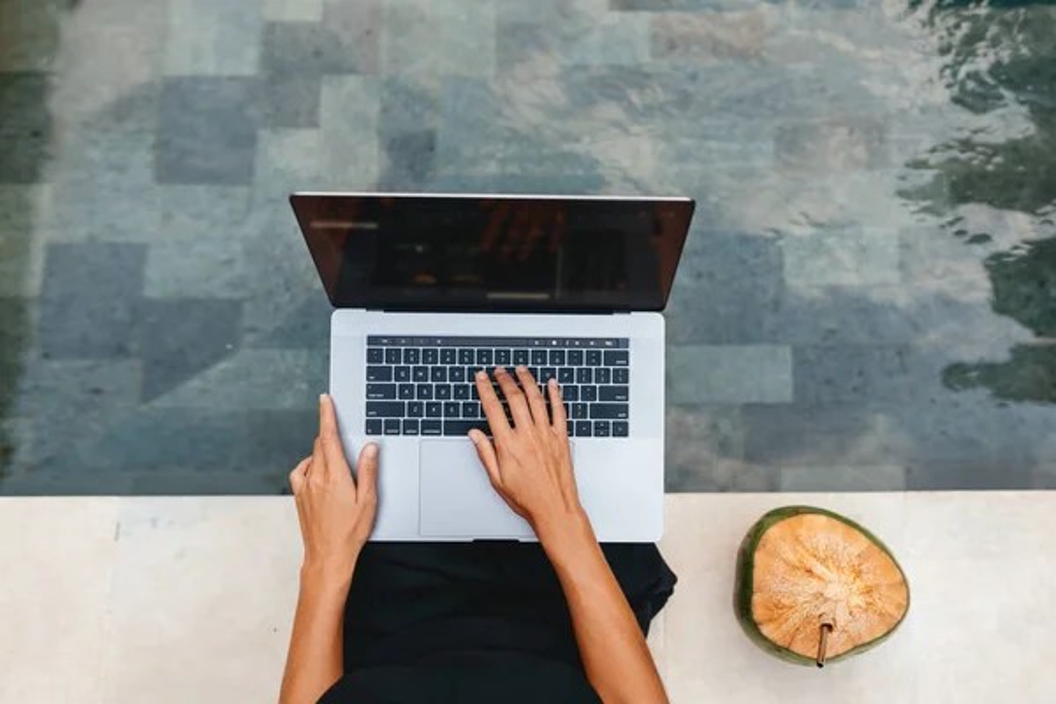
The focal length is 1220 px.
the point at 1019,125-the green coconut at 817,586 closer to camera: The green coconut at 817,586.
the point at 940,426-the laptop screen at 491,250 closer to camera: The laptop screen at 491,250.
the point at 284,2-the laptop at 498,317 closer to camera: The laptop at 498,317.
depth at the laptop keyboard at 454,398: 125cm.
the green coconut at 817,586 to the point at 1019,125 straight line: 66cm.
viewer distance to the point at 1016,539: 139cm.
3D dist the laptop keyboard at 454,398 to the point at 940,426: 61cm.
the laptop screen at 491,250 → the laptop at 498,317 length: 9cm.
